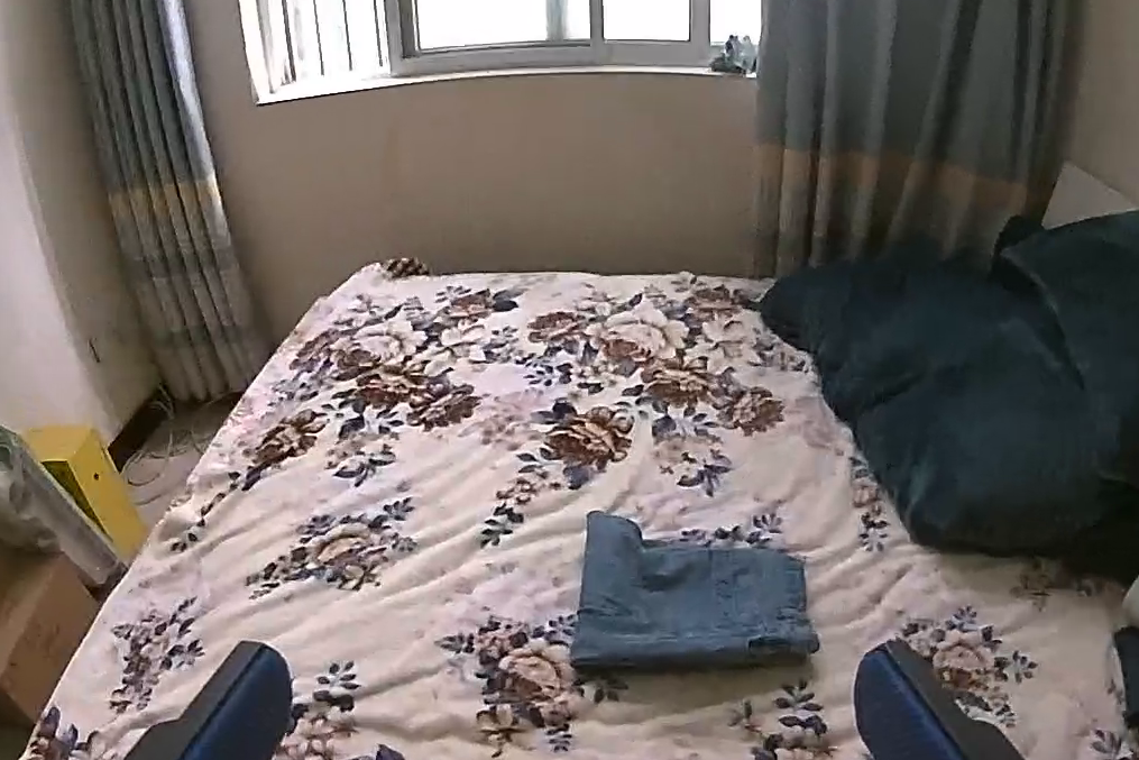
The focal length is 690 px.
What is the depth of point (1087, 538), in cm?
87.6
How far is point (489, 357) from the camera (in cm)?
142.5
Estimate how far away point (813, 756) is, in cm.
73.6
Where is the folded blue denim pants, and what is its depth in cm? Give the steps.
Pixel: (690, 606)
Edges: (580, 590), (810, 620)
Size in pixels = √((810 - 580)² + (620 - 590)²) = 232 px
Actual size ≈ 31.1 cm
Distance from the camera = focal length · actual size / size in pixels = 690 · 31.1 / 232 = 92.5 cm
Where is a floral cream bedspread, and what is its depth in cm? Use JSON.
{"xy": [452, 491], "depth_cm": 111.0}
